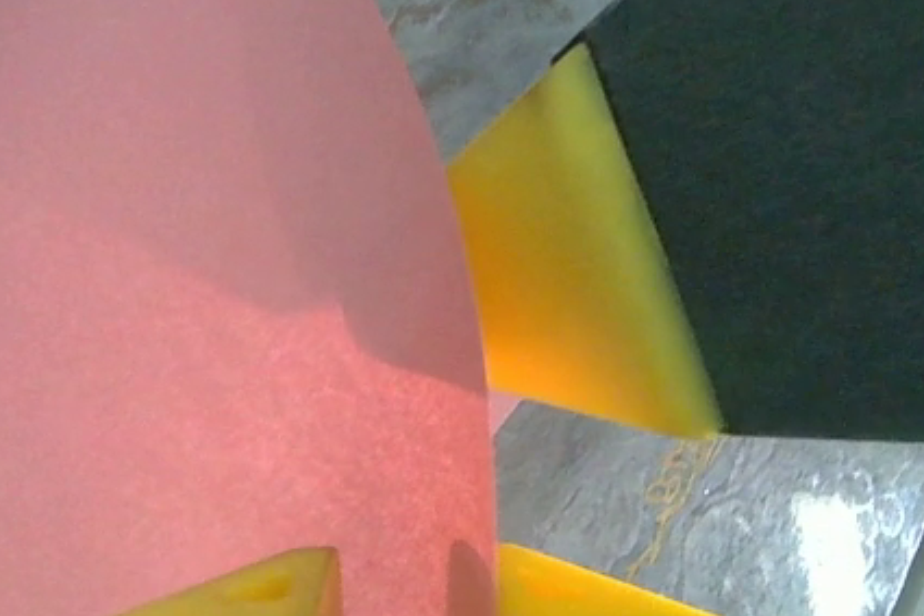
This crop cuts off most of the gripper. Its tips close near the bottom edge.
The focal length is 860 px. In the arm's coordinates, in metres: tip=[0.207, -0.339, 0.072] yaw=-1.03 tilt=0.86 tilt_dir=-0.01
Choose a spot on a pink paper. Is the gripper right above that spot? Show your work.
Pink paper: pixel (70, 225)
Going straight down, the gripper lands at: (222, 560)
Offset right in the picture ≈ -0.029 m
Offset up in the picture ≈ 0.052 m
Picture right, in the arm's axes = (cos(yaw), sin(yaw)) = (cos(-1.03), sin(-1.03)) = (0.515, -0.857)
Picture up, in the arm's axes = (-sin(yaw), cos(yaw)) = (0.857, 0.515)
Move = offset right * picture right + offset up * picture up = -0.029 * (0.515, -0.857) + 0.052 * (0.857, 0.515) = (0.030, 0.052) m
Target = tip + move = (0.207, -0.339) + (0.030, 0.052) = (0.237, -0.287) m
Length of the move = sqrt(0.030^2 + 0.052^2) = 0.060 m
Lined up (within 0.02 m)? 0.060 >= 0.02, so no
